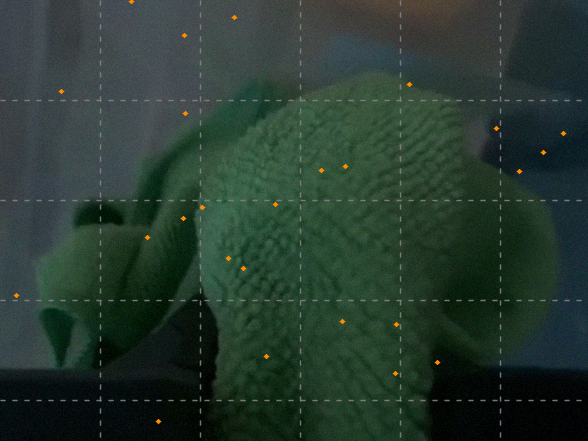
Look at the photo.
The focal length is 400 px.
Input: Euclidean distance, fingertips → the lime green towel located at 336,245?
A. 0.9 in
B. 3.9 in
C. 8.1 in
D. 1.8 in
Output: D
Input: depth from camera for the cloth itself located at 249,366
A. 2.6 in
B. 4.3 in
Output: A
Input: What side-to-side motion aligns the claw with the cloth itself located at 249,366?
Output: 0.3 in left
